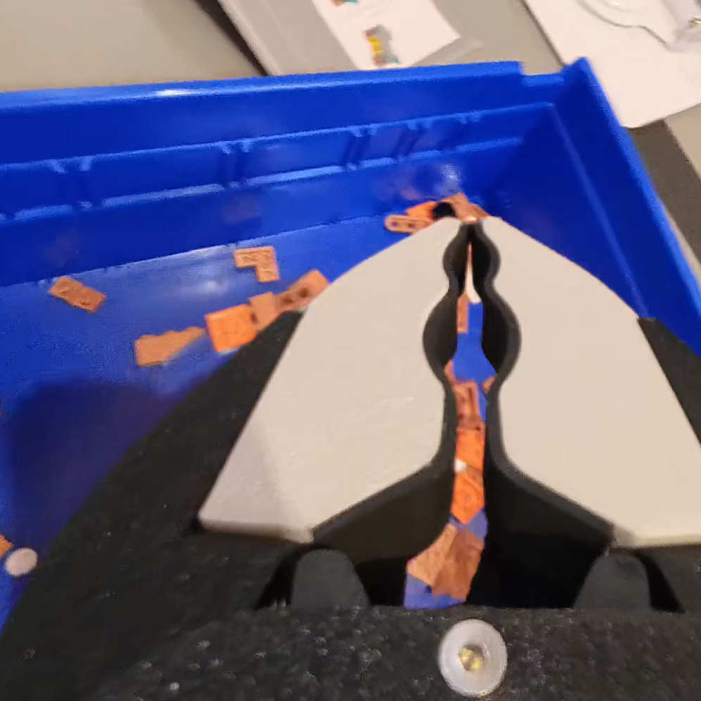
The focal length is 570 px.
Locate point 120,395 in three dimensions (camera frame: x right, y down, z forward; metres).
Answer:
(-0.083, 0.014, 0.248)

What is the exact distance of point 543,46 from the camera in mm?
335

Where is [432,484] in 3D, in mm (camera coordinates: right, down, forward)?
(11, 16, 73)

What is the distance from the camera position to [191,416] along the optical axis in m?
0.09

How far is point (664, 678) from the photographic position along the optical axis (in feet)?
0.16

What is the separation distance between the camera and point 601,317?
3.54 inches

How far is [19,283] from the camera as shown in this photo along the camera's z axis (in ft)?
0.81

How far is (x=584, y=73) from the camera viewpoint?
0.20 m

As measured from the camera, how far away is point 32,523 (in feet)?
0.77

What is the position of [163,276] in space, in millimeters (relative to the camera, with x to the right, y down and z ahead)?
(-73, -34, 258)

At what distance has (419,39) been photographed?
0.31 m

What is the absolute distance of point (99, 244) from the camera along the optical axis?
234 mm
